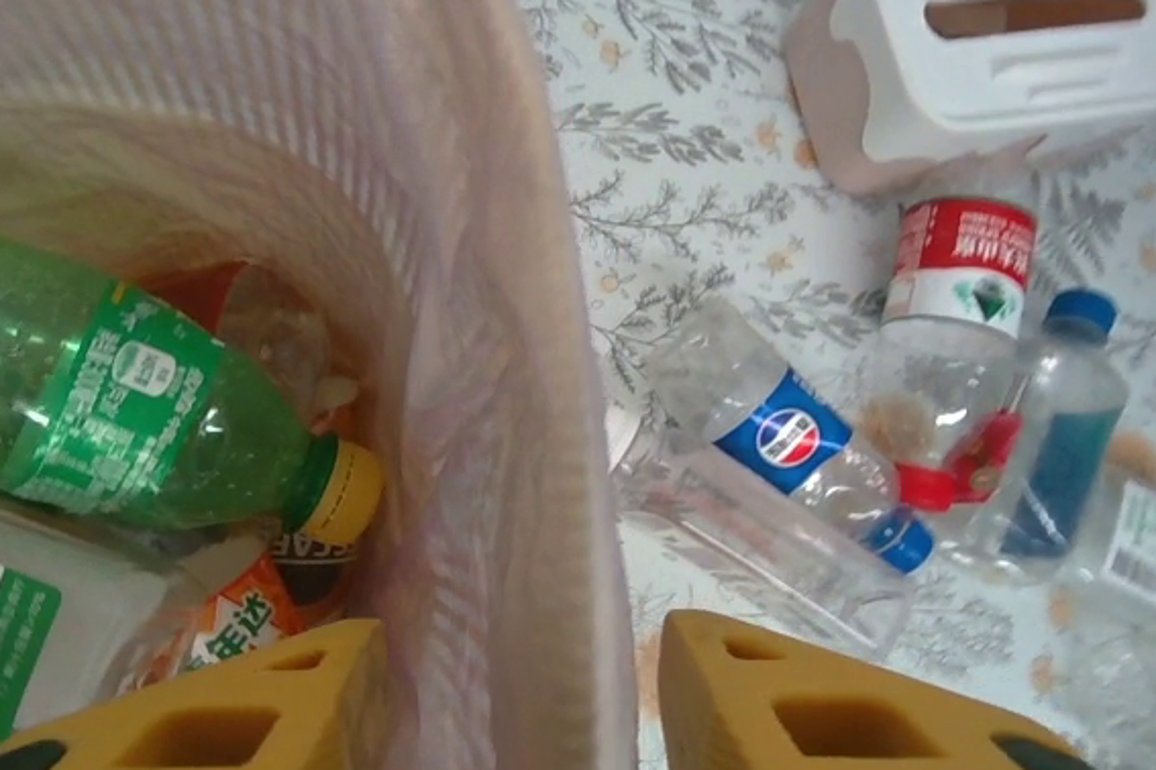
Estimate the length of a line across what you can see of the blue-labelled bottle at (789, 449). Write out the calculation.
Real span ≈ 15.8 cm
Edges: (675, 335), (910, 570)
Span in the image = sqrt((910 - 675)^2 + (570 - 335)^2) = 332 px
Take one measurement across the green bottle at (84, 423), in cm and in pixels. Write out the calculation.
Real span ≈ 5.8 cm
Edges: (49, 504), (143, 291)
Span in the image = sqrt((143 - 49)^2 + (504 - 291)^2) = 233 px
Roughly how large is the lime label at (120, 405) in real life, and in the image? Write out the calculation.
Real span ≈ 5.7 cm
Edges: (60, 506), (177, 313)
Span in the image = sqrt((177 - 60)^2 + (506 - 313)^2) = 226 px
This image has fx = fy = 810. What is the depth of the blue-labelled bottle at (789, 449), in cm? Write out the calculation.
Depth = focal length * real span / span in the image = 810 * 15.8 / 332 = 38.5 cm
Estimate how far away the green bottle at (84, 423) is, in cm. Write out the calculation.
Depth = focal length * real span / span in the image = 810 * 5.8 / 233 = 20.2 cm
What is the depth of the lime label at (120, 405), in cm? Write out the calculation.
Depth = focal length * real span / span in the image = 810 * 5.7 / 226 = 20.4 cm
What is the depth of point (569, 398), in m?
0.090
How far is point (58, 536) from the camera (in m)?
0.208
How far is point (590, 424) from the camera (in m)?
0.089
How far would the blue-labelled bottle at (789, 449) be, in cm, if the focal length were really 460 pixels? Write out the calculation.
Depth = focal length * real span / span in the image = 460 * 15.8 / 332 = 21.9 cm
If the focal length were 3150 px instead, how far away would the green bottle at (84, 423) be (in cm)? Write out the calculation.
Depth = focal length * real span / span in the image = 3150 * 5.8 / 233 = 78.4 cm
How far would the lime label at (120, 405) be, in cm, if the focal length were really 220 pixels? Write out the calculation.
Depth = focal length * real span / span in the image = 220 * 5.7 / 226 = 5.5 cm
